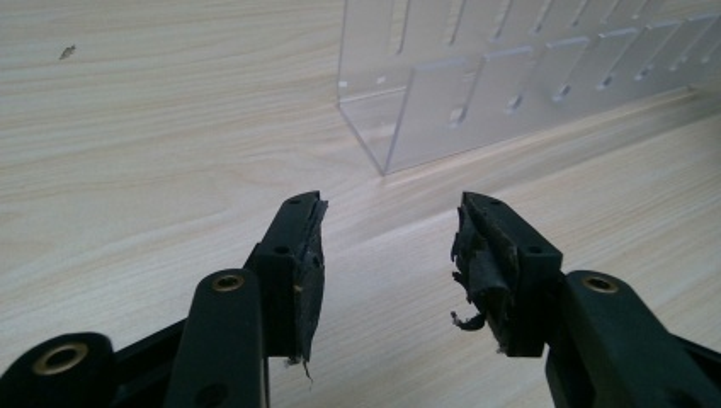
What depth would a depth sensor at the camera report for point 681,191, in inches?

about 9.0 inches

Depth estimate for the rack at 509,84, please. [inches]

about 7.2 inches

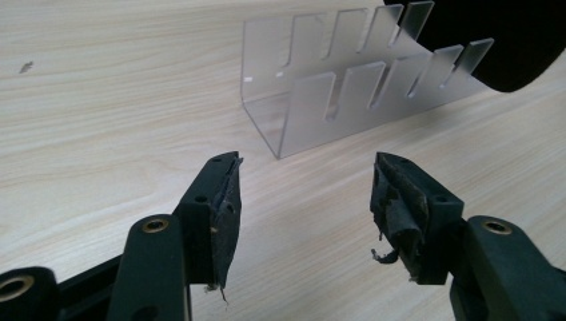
What depth would a depth sensor at the camera report for point 413,146, in inches?

about 9.4 inches

Depth estimate for point 139,149, please. [inches]

about 7.7 inches

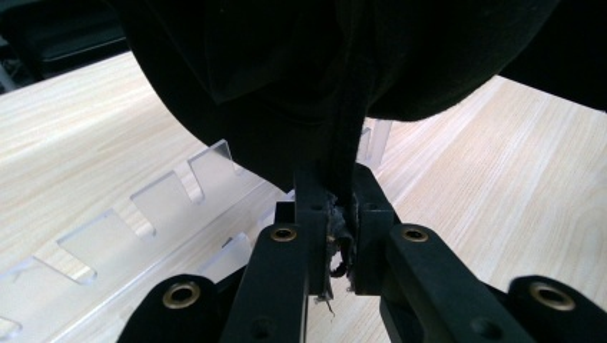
What depth would a depth sensor at the camera report for point 129,172, in inches?

about 11.0 inches

Depth estimate for point 521,90, please. [inches]

about 15.6 inches

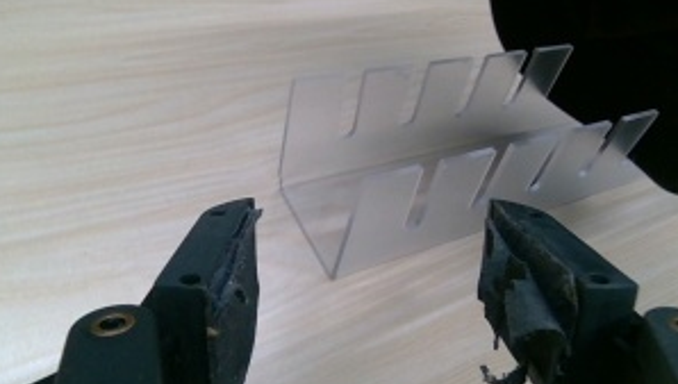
What depth would a depth sensor at the camera report for point 271,355, in inches?

about 8.0 inches

Depth estimate for point 367,271, please. [inches]

about 9.5 inches

